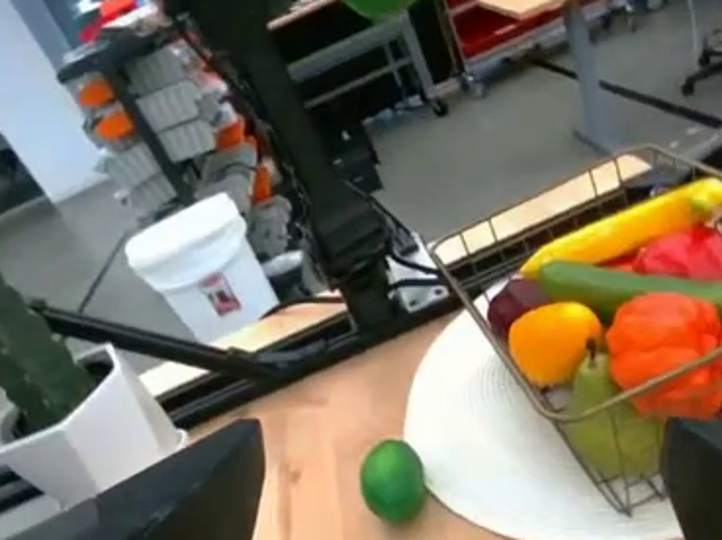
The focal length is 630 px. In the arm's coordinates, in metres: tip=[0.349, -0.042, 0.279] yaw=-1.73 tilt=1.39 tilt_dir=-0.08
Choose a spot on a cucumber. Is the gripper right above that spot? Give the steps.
Cucumber: pixel (589, 284)
Where the gripper would land: below the image
Gap right in the image ≈ 0.062 m
Gap up in the image ≈ 0.316 m
Image right, in the arm's axes = (cos(yaw), sin(yaw)) = (cos(-1.73), sin(-1.73)) = (-0.159, -0.987)
Image up, in the arm's axes = (-sin(yaw), cos(yaw)) = (0.987, -0.159)
Move = gap right × image right + gap up × image up = 0.062 × (-0.159, -0.987) + 0.316 × (0.987, -0.159) = (0.302, -0.111) m
Goal = tip + move = (0.349, -0.042) + (0.302, -0.111) = (0.651, -0.153) m
Distance to move = √(0.302² + (-0.111)²) = 0.322 m
Lined up (within 0.02 m)? 0.322 ≥ 0.02, so no
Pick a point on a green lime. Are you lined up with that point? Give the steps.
Green lime: pixel (394, 494)
Where the gripper would land: below the image
Gap right in the image ≈ -0.121 m
Gap up in the image ≈ 0.253 m
Image right, in the arm's axes = (cos(yaw), sin(yaw)) = (cos(-1.73), sin(-1.73)) = (-0.159, -0.987)
Image up, in the arm's axes = (-sin(yaw), cos(yaw)) = (0.987, -0.159)
Move = gap right × image right + gap up × image up = -0.121 × (-0.159, -0.987) + 0.253 × (0.987, -0.159) = (0.269, 0.079) m
Goal = tip + move = (0.349, -0.042) + (0.269, 0.079) = (0.618, 0.037) m
Distance to move = √(0.269² + 0.079²) = 0.280 m
Lined up (within 0.02 m)? 0.280 ≥ 0.02, so no
